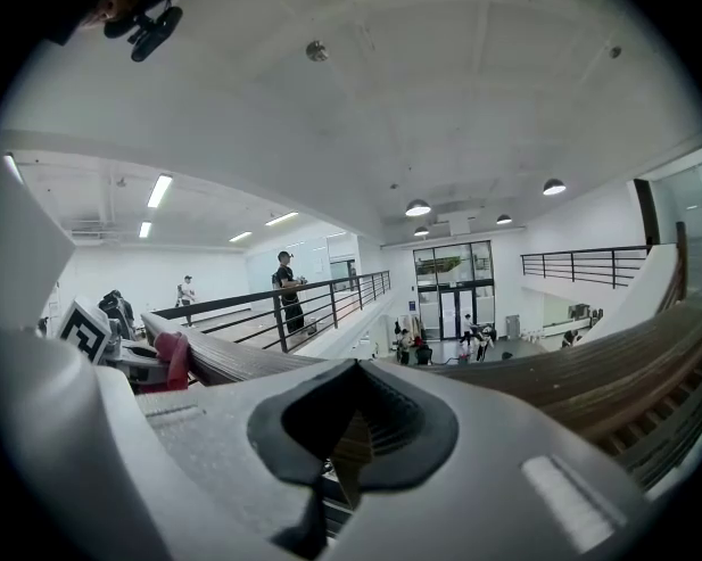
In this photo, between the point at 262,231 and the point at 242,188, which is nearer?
the point at 242,188

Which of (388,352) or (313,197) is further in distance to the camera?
(388,352)

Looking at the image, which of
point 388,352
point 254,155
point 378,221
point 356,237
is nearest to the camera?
point 254,155

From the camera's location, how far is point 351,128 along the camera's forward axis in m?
2.433

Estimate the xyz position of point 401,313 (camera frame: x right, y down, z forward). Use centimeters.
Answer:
(222.8, 148.2, 737.9)

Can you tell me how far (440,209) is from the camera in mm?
5693

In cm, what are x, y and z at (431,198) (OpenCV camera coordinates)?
(271.4, -277.9, 510.8)

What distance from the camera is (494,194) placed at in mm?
4318

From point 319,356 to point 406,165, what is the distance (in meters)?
4.365

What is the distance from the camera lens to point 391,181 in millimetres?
4209

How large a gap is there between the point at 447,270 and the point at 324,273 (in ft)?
17.110

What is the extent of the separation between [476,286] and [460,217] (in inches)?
133.57

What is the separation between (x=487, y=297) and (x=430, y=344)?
3.258 m

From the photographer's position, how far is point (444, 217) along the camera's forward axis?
193.95 inches

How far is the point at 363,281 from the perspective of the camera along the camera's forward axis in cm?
502.5

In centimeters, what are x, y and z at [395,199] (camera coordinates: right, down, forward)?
(146.1, -269.3, 526.2)

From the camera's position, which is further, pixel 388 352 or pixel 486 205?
pixel 388 352

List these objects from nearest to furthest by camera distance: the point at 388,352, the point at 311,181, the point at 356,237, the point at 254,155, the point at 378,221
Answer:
the point at 254,155, the point at 311,181, the point at 356,237, the point at 378,221, the point at 388,352

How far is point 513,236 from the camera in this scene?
5274mm

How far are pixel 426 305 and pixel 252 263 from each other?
768.1cm

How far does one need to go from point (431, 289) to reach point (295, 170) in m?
6.896

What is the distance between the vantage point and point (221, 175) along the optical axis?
1205 mm

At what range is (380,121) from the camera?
2.283 metres
